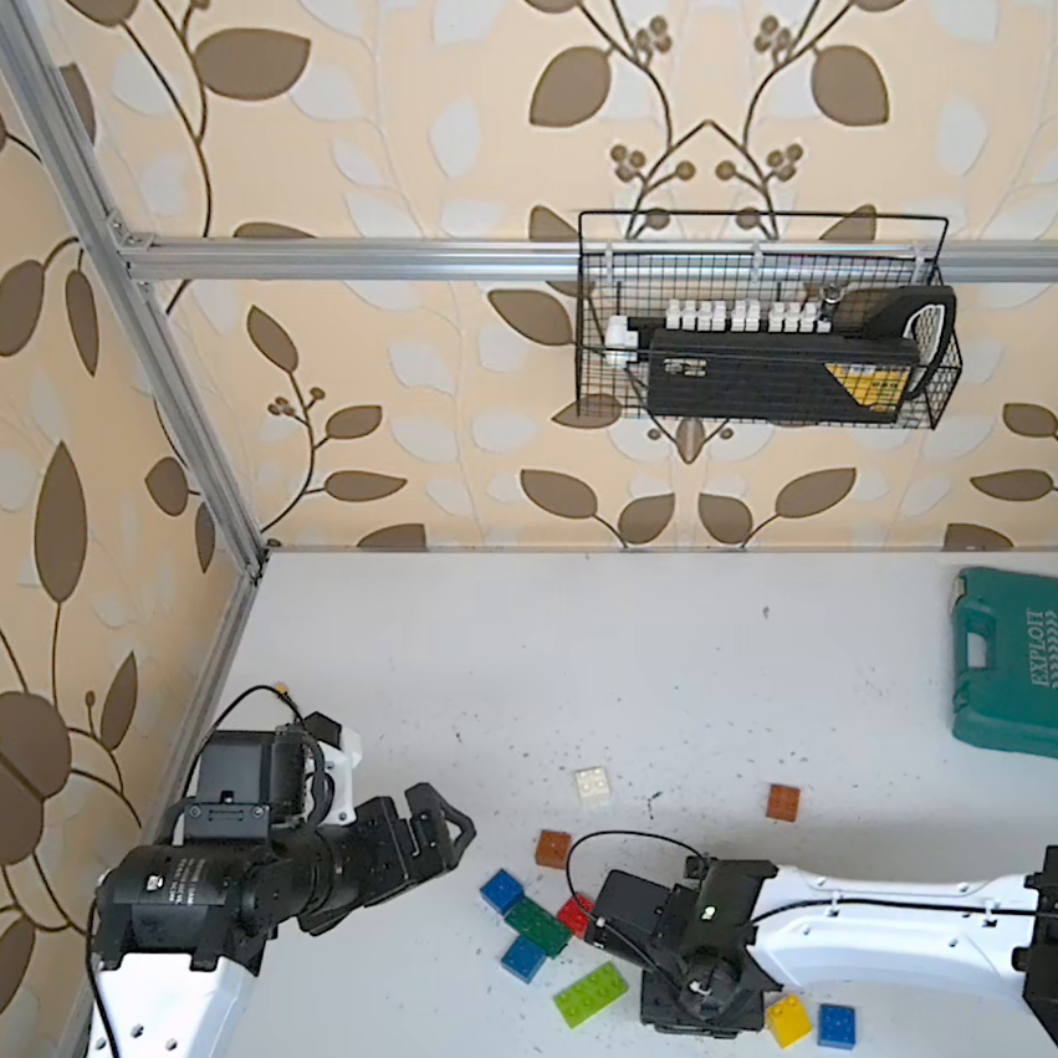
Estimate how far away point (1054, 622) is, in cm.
107.9
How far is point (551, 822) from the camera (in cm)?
97.9
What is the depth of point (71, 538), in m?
0.909
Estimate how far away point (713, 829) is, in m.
0.980
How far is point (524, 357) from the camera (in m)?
1.017
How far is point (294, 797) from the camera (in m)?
0.574
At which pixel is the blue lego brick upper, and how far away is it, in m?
(501, 889), 0.915 m
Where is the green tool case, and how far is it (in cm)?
(1044, 663), 104.0 cm
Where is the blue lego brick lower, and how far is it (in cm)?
(838, 1026), 83.2 cm
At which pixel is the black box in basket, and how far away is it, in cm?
(879, 349), 84.1 cm
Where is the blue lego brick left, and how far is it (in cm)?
(522, 957), 86.7 cm
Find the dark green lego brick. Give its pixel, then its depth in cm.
(540, 926), 89.7 cm
